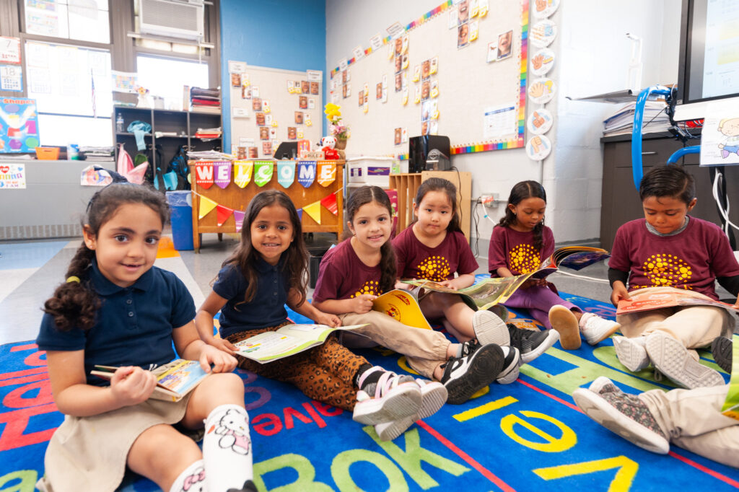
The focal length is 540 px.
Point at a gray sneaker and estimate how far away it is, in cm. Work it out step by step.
Location: (623, 417)
Endpoints: (577, 389), (669, 445)
Size in the image = √((669 - 577)² + (445 - 389)²) = 108 px
Actual size ≈ 20.2 cm
Depth = focal length · actual size / size in the image = 540 · 20.2 / 108 = 101.0 cm
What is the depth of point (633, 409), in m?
1.014
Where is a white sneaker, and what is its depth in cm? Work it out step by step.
Location: (680, 363)
Endpoints: (646, 340), (716, 386)
Size in the image = √((716 - 646)² + (386 - 340)²) = 84 px
Actual size ≈ 18.6 cm
Depth = focal length · actual size / size in the image = 540 · 18.6 / 84 = 119.6 cm
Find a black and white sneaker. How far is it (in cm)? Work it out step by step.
Location: (471, 372)
Endpoints: (447, 392), (501, 349)
Size in the image = √((501 - 447)² + (392 - 349)²) = 69 px
Actual size ≈ 15.1 cm
Depth = focal length · actual size / size in the image = 540 · 15.1 / 69 = 118.2 cm
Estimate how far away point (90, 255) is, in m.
0.986
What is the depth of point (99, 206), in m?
0.957
